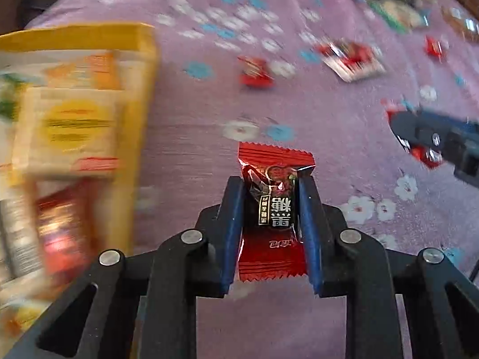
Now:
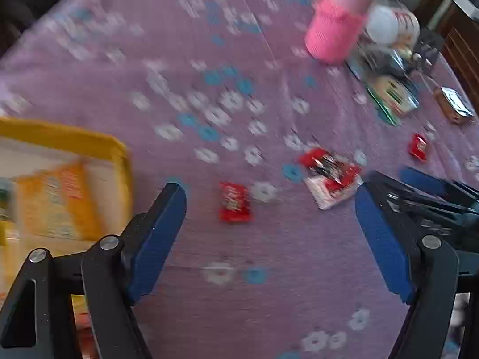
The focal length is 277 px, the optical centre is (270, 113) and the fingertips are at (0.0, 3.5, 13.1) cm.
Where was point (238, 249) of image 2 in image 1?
[261, 111]
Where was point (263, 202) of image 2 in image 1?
[283, 76]
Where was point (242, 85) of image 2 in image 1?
[255, 2]
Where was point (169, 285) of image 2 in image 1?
[190, 142]
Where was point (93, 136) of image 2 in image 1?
[122, 25]
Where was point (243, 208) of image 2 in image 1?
[264, 75]
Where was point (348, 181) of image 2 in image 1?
[367, 60]
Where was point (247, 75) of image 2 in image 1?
out of view
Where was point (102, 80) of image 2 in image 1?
[130, 8]
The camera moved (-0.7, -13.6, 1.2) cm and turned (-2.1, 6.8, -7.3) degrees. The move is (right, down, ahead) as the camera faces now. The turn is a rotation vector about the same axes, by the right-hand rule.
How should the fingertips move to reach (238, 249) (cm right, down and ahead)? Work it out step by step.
In image 1: (261, 111)
Lens distortion: too large to triangulate
Depth ≈ 22.6 cm
Right of the camera ≈ -2.9 cm
Down from the camera ≈ 12.2 cm
Offset = (right, down, depth) − fingertips = (-2.9, 12.2, 22.6) − (0.0, 3.5, 13.1) = (-2.9, 8.7, 9.5) cm
Between the fingers? no
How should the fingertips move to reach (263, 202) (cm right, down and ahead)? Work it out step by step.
In image 1: (283, 76)
Lens distortion: small
Corrected for the turn = (283, 76) rotated by (2.1, -6.8, 7.3) degrees = (255, 65)
Disparity in y = 65 − 202 = -137 px
Pixels from centre = 65 − 113 = -48 px
Depth = (focal length × move down − pixels from centre × move ahead) / disparity = (277 × (-13.6) − (-48) × 1.2) / (-137) = (-3767.2 − (-57.6)) / (-137) = -3709.6 / (-137) = 27.1 cm
Right of the camera ≈ -0.7 cm
Down from the camera ≈ 9.0 cm
Offset = (right, down, depth) − fingertips = (-0.7, 9.0, 27.1) − (0.0, 3.5, 13.1) = (-0.7, 5.5, 14.0) cm
Between the fingers? no
